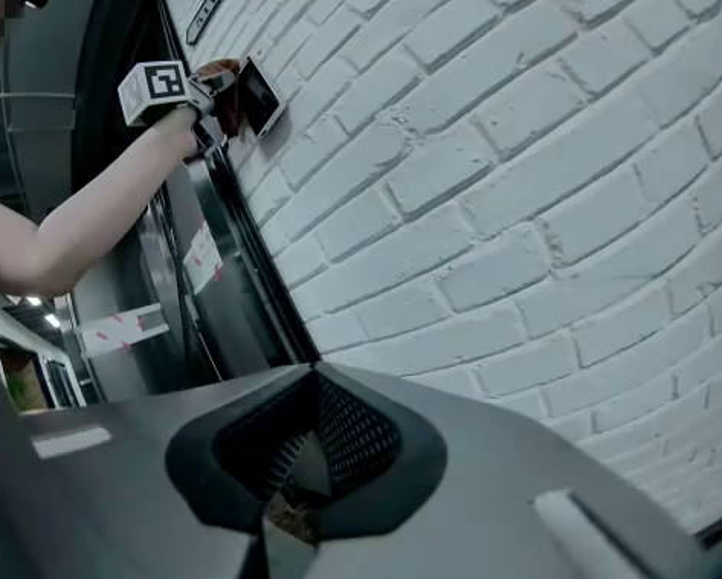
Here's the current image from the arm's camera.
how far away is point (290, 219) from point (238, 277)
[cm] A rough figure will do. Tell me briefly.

About 15 cm, straight-line.

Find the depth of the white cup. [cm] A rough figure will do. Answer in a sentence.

This image doesn't seem to have a white cup in it.

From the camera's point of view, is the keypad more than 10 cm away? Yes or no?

yes

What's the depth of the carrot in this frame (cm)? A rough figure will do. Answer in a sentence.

I can't tell, because I don't see any carrot.

